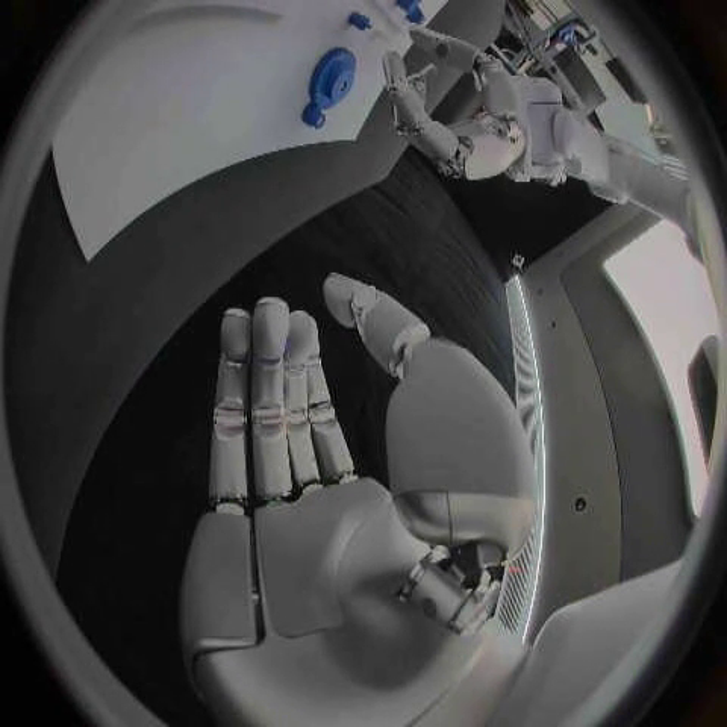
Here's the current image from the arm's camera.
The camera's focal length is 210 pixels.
Q1. Which object lies further away from the lens, the surface at 249,218 or the surface at 191,217?
A1. the surface at 249,218

Q2. Less than 200 mm from the camera: is that where the surface at 291,200 is?
A2. no

Q3. Tell me the distance from the viewpoint to the surface at 330,180. I need it in mm.
A3. 356 mm

Q4. Tell me which of the surface at 420,280 and the surface at 179,303 is more distant from the lens.
A4. the surface at 420,280

Q5. Tell me the distance from the viewpoint to the surface at 418,300. I need it in mm.
A5. 1073 mm

